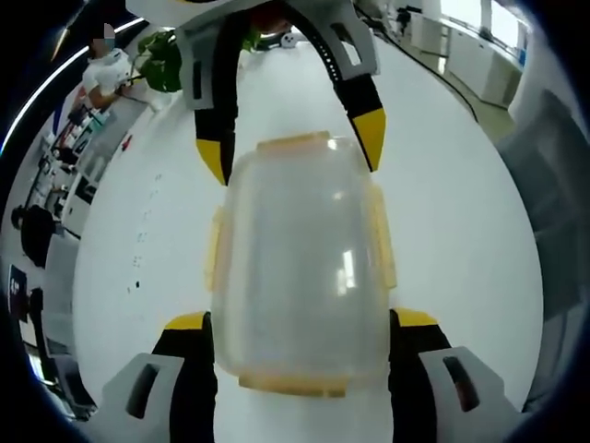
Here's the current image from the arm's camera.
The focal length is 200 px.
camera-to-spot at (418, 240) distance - 0.163 m
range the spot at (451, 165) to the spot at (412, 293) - 0.166 m
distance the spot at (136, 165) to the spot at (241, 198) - 0.442 m
